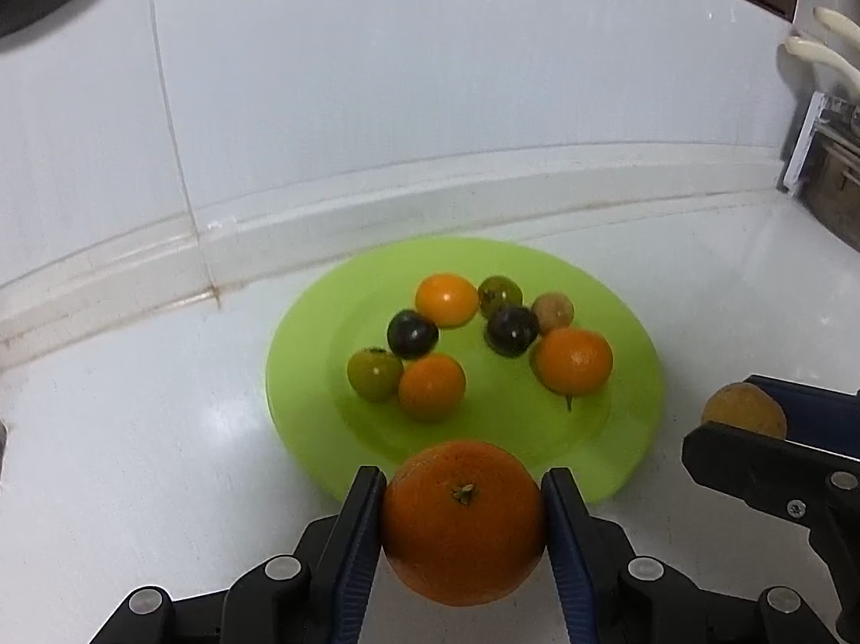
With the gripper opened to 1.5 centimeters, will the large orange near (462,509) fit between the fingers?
No
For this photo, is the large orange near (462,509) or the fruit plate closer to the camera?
large orange
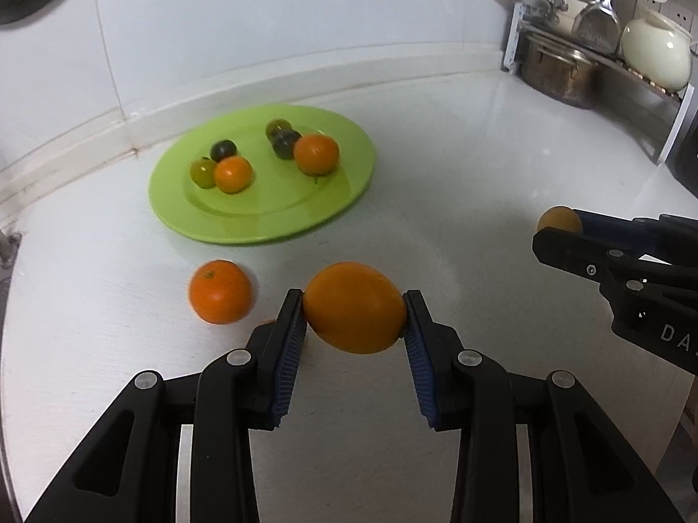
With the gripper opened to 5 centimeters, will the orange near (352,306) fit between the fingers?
Yes
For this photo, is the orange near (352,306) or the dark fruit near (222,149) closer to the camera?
orange
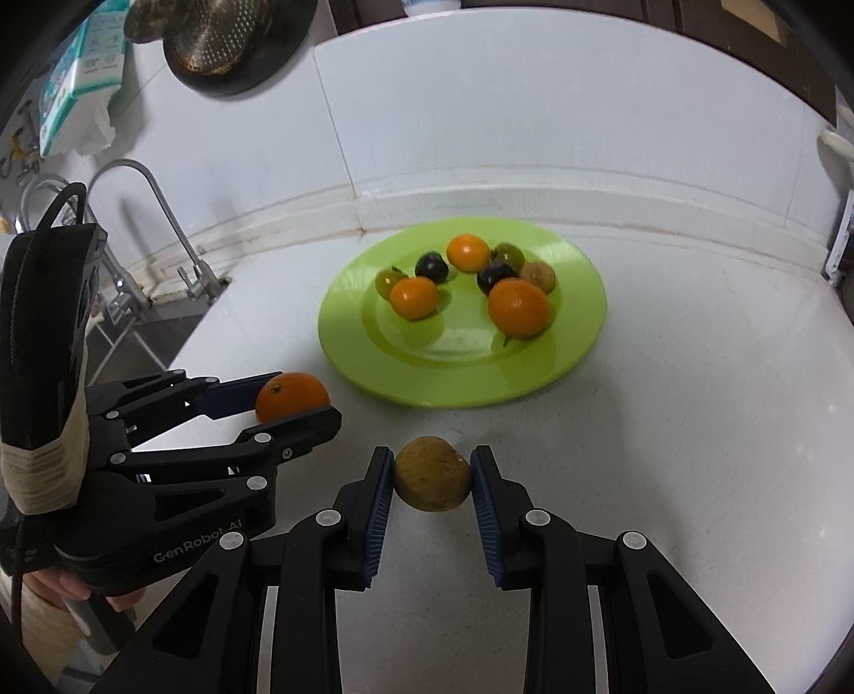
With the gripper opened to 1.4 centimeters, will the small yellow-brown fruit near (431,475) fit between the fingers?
No
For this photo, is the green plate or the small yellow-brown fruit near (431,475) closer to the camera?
small yellow-brown fruit
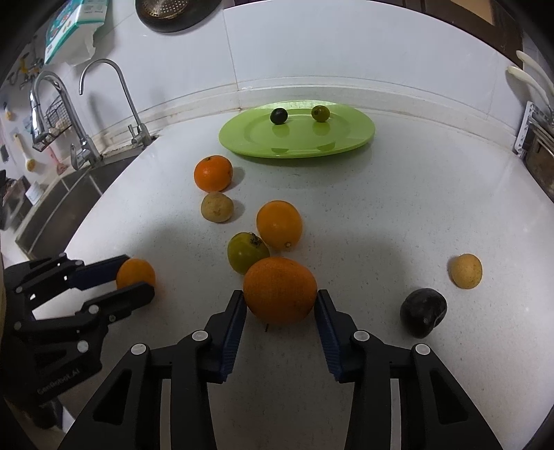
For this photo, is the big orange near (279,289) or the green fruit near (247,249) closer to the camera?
big orange
